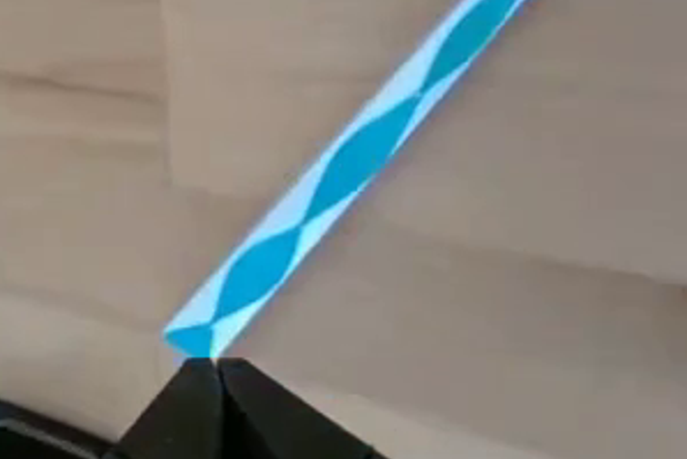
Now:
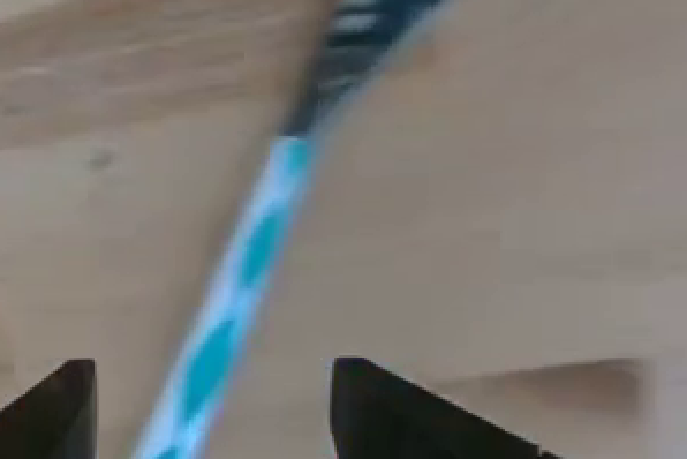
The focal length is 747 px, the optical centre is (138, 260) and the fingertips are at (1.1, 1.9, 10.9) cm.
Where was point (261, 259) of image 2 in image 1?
[471, 46]
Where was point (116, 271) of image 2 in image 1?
[307, 24]
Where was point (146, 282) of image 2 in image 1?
[334, 46]
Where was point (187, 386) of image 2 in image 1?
[333, 169]
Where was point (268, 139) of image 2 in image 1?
out of view
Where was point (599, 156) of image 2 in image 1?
out of view
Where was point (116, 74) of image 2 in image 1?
out of view
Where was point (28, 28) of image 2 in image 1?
out of view
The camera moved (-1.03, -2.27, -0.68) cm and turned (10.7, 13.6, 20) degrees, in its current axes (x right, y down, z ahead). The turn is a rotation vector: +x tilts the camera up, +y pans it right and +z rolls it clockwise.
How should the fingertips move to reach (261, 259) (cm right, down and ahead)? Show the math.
Match in image 1: (471, 46)
Lens distortion: small
Without the rotation = (471, 46) rotated by (-10.7, -13.6, -20) degrees = (210, 136)
Parallax in y = 136 - 259 = -123 px
Pixels from centre = 136 - 260 = -124 px
Depth = (focal length × move down - pixels from centre × move ahead) / parallax = (747 × (-2.27) - (-124) × (-0.68)) / (-123) = (-1695.69 - 84.32) / (-123) = -1780.01 / (-123) = 14.5 cm
Right of the camera = (x - centre x) × depth / focal length = (261 - 138) × 14.5 / 747 = 2.4 cm
Down from the camera = (y - centre y) × depth / focal length = (259 - 260) × 14.5 / 747 = 0.0 cm
Offset = (right, down, depth) - fingertips = (2.4, 0.0, 14.5) - (1.1, 1.9, 10.9) = (1.3, -1.9, 3.6) cm
Would closing now pinch that exact spot? no
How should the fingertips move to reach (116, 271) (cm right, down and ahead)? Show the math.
Match in image 1: (307, 24)
Lens distortion: small
Without the rotation = (307, 24) rotated by (-10.7, -13.6, -20) degrees = (65, 160)
Parallax in y = 160 - 271 = -111 px
Pixels from centre = 160 - 260 = -100 px
Depth = (focal length × move down - pixels from centre × move ahead) / parallax = (747 × (-2.27) - (-100) × (-0.68)) / (-111) = (-1695.69 - 68) / (-111) = -1763.69 / (-111) = 15.9 cm
Right of the camera = (x - centre x) × depth / focal length = (116 - 138) × 15.9 / 747 = -0.5 cm
Down from the camera = (y - centre y) × depth / focal length = (271 - 260) × 15.9 / 747 = 0.2 cm
Offset = (right, down, depth) - fingertips = (-0.5, 0.2, 15.9) - (1.1, 1.9, 10.9) = (-1.6, -1.7, 5.0) cm
Would closing now pinch that exact spot? no
